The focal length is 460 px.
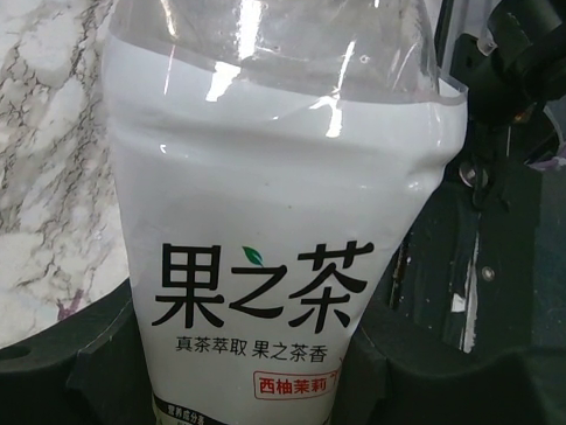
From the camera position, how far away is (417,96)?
7.8 centimetres

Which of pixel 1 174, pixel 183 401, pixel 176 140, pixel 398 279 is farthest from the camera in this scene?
pixel 398 279

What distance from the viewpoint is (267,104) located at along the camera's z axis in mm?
71

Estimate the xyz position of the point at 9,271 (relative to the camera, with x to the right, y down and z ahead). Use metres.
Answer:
(-0.189, 0.041, 0.308)

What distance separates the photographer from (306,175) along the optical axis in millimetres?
75

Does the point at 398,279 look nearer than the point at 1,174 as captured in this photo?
No

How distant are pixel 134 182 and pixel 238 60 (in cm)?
2.7

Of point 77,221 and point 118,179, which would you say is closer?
point 118,179

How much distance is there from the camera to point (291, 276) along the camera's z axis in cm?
8.2

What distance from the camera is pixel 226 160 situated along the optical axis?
0.243ft

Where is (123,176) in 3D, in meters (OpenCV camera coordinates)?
(-0.028, -0.006, 0.080)

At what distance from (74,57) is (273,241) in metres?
0.383

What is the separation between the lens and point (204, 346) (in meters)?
0.090

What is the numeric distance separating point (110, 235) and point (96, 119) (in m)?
0.102

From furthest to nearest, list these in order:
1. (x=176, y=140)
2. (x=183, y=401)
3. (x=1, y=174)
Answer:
(x=1, y=174) > (x=183, y=401) > (x=176, y=140)

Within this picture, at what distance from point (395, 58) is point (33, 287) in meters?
0.308

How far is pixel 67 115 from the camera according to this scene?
0.365 meters

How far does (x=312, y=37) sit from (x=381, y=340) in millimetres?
54

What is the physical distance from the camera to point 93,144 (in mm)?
361

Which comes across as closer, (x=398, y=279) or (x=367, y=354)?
(x=367, y=354)

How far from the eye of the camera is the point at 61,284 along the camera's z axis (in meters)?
0.314

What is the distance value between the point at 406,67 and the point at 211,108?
3.5cm

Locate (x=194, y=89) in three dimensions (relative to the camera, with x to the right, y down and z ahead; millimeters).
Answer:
(-14, -19, 71)
